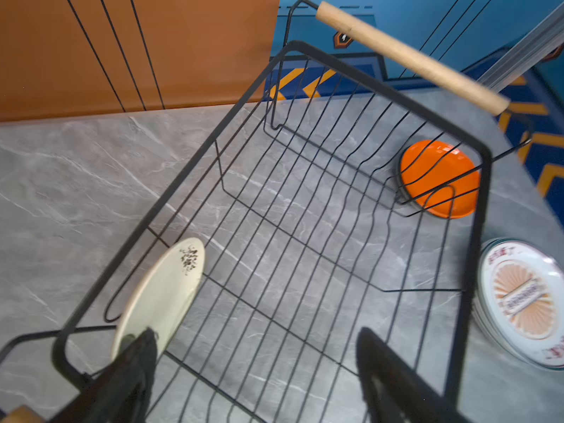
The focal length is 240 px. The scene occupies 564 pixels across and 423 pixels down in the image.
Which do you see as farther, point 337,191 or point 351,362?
point 337,191

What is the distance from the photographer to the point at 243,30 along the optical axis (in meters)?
0.366

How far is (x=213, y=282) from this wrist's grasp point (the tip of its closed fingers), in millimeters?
275

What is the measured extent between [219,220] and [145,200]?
0.124 metres

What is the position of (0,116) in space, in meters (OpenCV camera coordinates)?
(-0.484, -0.153, 0.354)

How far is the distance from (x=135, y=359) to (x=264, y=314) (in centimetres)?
29.3

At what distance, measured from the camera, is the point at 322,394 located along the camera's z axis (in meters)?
0.337

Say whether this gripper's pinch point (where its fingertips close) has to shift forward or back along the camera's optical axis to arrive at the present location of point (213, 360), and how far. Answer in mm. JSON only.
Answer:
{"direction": "forward", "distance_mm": 223}

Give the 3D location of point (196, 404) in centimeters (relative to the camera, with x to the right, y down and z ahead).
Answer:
(-11.0, 23.1, 29.7)

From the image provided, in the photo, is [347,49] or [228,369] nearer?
[228,369]

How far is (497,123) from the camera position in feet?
2.009

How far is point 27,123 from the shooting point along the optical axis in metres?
0.360

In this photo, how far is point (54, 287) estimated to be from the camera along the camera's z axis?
0.297m

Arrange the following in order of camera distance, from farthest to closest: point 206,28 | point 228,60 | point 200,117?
point 200,117, point 228,60, point 206,28

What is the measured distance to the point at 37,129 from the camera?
358mm

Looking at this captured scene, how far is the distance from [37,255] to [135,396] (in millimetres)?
378

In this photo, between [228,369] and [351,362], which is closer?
[228,369]

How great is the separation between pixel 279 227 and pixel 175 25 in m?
0.325

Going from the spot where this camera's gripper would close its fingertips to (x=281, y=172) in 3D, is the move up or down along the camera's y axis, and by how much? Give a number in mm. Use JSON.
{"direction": "up", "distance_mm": 117}

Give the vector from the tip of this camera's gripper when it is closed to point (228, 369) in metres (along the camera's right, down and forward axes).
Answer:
(-0.062, 0.151, 0.224)

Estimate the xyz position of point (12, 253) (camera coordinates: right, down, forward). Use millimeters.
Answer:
(-380, 57, 296)

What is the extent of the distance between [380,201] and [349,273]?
0.148 meters

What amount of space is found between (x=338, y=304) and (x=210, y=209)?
0.810ft

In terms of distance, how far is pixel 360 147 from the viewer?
0.495 m

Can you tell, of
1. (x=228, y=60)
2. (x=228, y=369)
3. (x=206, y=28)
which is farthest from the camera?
(x=228, y=60)

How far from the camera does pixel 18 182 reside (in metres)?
0.326

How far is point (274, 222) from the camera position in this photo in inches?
15.78
